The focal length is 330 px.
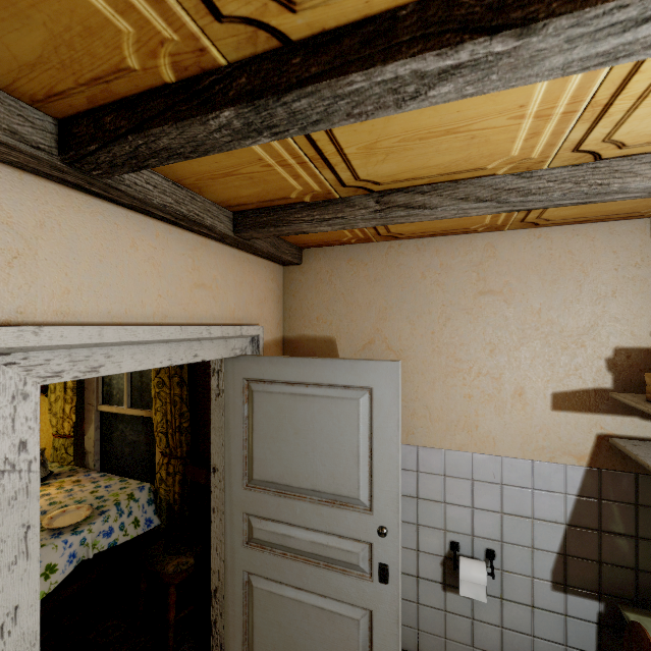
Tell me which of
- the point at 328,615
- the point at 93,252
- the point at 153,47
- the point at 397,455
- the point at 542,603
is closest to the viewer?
the point at 153,47

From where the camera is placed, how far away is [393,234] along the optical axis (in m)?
2.20

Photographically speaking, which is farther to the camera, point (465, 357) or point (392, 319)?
point (392, 319)

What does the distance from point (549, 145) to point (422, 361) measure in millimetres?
1465

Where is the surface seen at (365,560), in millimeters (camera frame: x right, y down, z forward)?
(219, 1295, 1798)

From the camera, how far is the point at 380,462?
1.75 meters

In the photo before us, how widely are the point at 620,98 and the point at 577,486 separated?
2.06 metres

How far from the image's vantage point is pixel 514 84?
67 centimetres

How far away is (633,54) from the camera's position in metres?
0.60

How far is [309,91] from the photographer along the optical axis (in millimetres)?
696

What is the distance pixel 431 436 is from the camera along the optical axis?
2268 millimetres

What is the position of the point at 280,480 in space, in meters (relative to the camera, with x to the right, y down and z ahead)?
(-0.27, 0.93, 1.96)

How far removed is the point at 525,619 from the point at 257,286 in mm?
2775

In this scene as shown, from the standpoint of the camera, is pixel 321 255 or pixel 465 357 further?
pixel 321 255

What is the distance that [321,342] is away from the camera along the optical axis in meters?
2.55

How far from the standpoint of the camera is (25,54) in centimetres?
73

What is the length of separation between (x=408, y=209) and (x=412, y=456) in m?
1.70

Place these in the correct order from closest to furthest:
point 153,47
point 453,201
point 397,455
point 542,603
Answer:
point 153,47, point 453,201, point 397,455, point 542,603

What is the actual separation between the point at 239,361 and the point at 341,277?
0.99 metres

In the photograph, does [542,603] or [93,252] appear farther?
[542,603]

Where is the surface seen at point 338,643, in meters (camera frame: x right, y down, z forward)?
(0.07, 1.79, 1.84)

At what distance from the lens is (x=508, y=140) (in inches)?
42.2

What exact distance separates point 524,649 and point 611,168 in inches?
110
